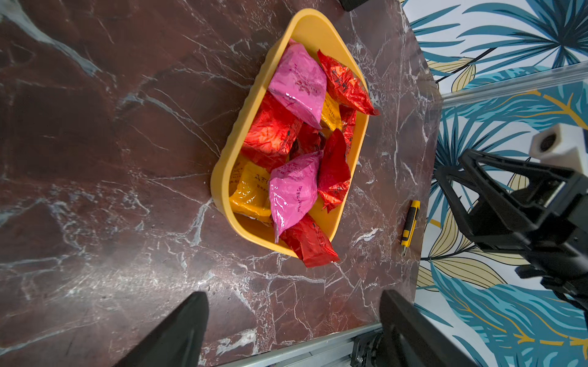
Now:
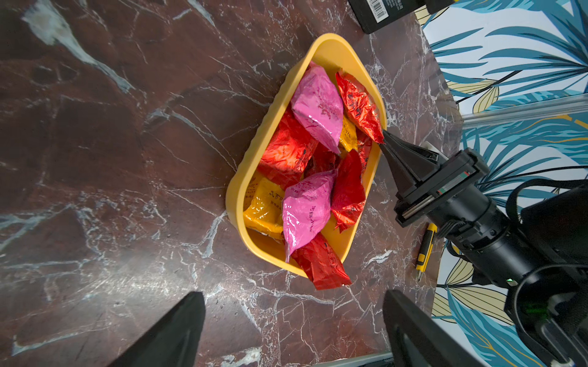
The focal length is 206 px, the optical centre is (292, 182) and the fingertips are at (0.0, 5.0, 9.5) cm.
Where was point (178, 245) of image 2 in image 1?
[164, 235]
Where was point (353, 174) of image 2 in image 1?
[338, 154]
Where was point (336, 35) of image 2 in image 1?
[315, 10]
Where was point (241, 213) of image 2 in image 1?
[228, 198]
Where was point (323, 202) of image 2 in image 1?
[310, 183]
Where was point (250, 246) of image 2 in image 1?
[239, 231]
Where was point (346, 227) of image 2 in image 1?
[333, 207]
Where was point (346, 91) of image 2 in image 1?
[329, 68]
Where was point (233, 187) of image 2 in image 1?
[217, 172]
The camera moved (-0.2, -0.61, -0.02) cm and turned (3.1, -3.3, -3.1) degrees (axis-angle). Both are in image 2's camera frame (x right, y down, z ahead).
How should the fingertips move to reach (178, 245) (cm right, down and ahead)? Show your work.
Same point in image 1: (164, 235)
Lens distortion: small
Corrected for the turn = (164, 235) rotated by (-3.1, 3.3, 3.1) degrees = (175, 238)
Shift in y = 238 - 245 = -7 px, too small to triangulate
Depth by eye: about 20.1 cm
Right of the camera: about -11.2 cm
Down from the camera: about 5.7 cm
From the fingertips = (right, down, depth) - fingertips = (-11.2, 5.7, 20.1) - (0.0, 5.0, 9.5) = (-11.2, 0.7, 10.6) cm
Would closing now pinch that exact spot? no
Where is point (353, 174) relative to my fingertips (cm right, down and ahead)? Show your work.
Same point in image 1: (338, 154)
Lens distortion: small
Corrected for the turn = (338, 154) rotated by (-3.1, 3.3, 3.1) degrees = (352, 168)
Shift in y = 168 - 174 = -6 px, too small to triangulate
Depth by eye: about 21.4 cm
Right of the camera = (x - centre x) * depth / focal length = (353 - 292) * 21.4 / 206 = 6.3 cm
Down from the camera = (y - centre y) * depth / focal length = (174 - 182) * 21.4 / 206 = -0.8 cm
From the fingertips = (right, down, depth) - fingertips = (6.3, -0.8, 21.4) - (0.0, 5.0, 9.5) = (6.3, -5.8, 11.9) cm
Would closing now pinch that exact spot? no
